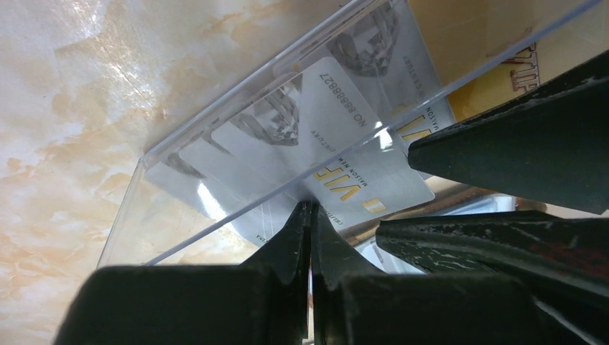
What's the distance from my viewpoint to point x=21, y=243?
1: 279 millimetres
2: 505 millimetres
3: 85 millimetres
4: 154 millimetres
4

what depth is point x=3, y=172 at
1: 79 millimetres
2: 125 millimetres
2

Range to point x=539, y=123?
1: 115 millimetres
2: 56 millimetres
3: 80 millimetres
3

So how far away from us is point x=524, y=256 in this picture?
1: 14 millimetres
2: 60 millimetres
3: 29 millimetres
2

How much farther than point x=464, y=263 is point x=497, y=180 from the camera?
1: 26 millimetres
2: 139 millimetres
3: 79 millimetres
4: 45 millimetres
1

